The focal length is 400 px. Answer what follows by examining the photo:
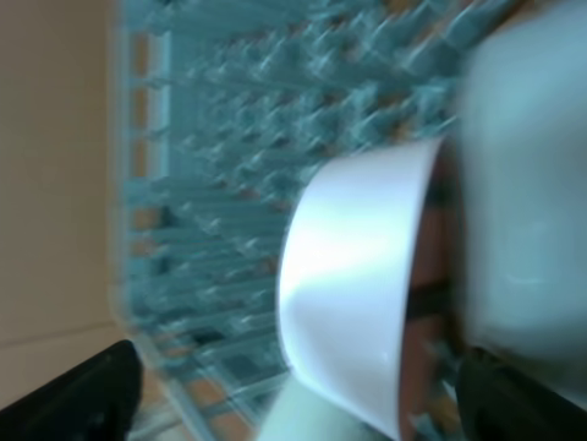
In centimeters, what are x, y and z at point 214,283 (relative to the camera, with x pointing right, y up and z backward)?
(-8.6, -6.9, -43.4)

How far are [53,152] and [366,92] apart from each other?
16.23 inches

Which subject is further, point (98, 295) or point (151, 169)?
point (98, 295)

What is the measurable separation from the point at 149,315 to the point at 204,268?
88 mm

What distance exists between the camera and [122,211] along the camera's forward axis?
0.455m

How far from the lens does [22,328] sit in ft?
1.650

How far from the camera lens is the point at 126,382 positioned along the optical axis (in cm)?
8.8

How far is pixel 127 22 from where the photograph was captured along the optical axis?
0.411 meters

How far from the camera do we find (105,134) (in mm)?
515

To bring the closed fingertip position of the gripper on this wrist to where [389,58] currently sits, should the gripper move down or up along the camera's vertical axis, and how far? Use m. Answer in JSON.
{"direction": "up", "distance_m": 0.128}

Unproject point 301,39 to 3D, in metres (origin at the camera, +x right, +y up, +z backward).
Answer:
(0.006, 0.135, -0.296)

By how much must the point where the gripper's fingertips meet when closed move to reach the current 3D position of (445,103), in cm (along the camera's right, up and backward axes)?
(8.1, 9.6, -11.5)

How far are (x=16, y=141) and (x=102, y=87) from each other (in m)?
0.117

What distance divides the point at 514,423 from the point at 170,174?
0.442 metres

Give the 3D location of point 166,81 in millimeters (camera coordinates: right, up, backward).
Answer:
(-141, 154, -444)

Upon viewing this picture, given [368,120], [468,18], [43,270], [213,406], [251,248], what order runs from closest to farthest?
1. [468,18]
2. [368,120]
3. [213,406]
4. [251,248]
5. [43,270]

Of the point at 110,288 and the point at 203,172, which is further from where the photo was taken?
the point at 110,288

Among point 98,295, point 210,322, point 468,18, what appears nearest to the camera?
point 468,18

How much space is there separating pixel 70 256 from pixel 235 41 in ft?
1.148

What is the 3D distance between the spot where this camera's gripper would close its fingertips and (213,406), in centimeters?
26.9

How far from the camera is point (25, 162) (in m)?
0.472

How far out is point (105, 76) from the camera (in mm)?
502

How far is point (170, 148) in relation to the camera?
1.504ft

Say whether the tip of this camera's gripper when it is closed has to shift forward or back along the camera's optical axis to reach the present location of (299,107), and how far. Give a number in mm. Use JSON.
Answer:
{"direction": "forward", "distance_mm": 212}

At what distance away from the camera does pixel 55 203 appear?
49.8cm

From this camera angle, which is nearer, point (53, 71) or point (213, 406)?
point (213, 406)

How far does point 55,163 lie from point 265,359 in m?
0.355
